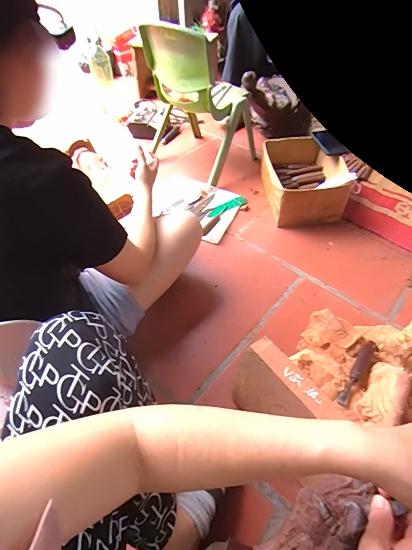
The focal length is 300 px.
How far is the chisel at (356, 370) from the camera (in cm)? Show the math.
Edges: (373, 341), (342, 406)
Actual size ≈ 13.1 cm
Size in pixels = √((373 - 342)² + (406 - 341)²) = 72 px
Depth = focal length · actual size / size in pixels = 300 · 13.1 / 72 = 54.6 cm
